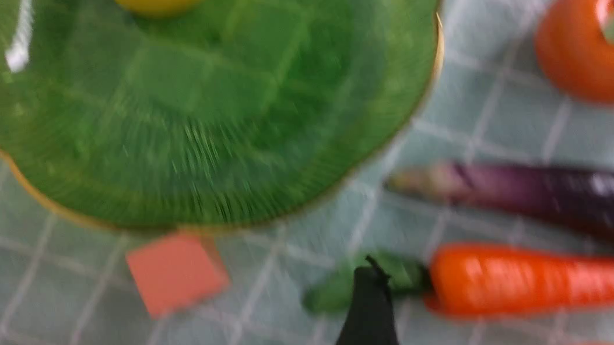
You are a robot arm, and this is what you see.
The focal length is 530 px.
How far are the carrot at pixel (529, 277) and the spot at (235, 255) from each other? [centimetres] The distance is about 15.6 cm.
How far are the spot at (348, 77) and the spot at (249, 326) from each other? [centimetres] The distance is about 15.7 cm.
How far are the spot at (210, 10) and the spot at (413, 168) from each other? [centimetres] The distance is about 16.4 cm.
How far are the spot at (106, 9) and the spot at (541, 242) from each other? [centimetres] The distance is about 29.6 cm.
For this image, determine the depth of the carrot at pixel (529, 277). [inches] Looks like 10.2 in.
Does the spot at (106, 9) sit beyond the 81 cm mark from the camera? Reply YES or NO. NO.
